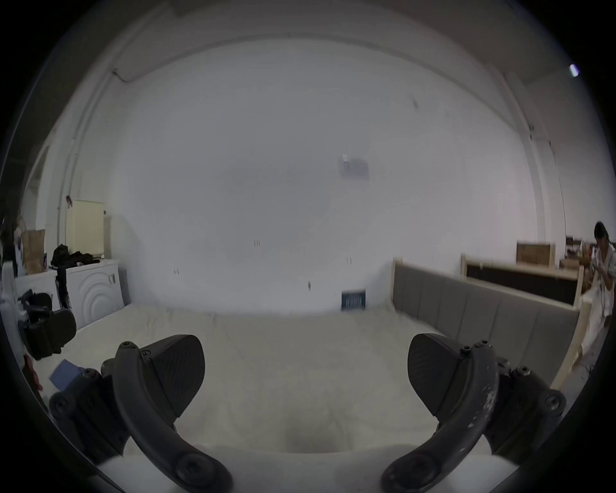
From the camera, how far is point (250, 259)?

~1158 mm.

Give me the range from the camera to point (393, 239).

~1240 mm.

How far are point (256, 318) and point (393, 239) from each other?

~1083 mm.

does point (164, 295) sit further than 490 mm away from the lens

Yes.

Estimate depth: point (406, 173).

~1228 mm.

